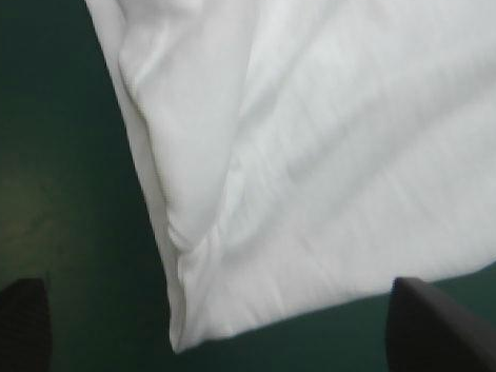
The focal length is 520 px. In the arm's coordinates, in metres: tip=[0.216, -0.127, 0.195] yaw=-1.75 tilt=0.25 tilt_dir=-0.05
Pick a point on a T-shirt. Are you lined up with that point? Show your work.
T-shirt: at (337, 140)
Where the gripper would land: (228, 224)
Error right in the image: about 0.048 m
Error up in the image: about 0.034 m
Image right, in the arm's axes = (cos(yaw), sin(yaw)) = (cos(-1.75), sin(-1.75)) = (-0.178, -0.984)
Image up, in the arm's axes = (-sin(yaw), cos(yaw)) = (0.984, -0.178)
Move = error right * image right + error up * image up = 0.048 * (-0.178, -0.984) + 0.034 * (0.984, -0.178) = (0.025, -0.053) m
Goal = tip + move = (0.216, -0.127) + (0.025, -0.053) = (0.241, -0.180) m
Length of the move = sqrt(0.025^2 + (-0.053)^2) = 0.059 m
Lined up (within 0.02 m)? 0.059 >= 0.02, so no
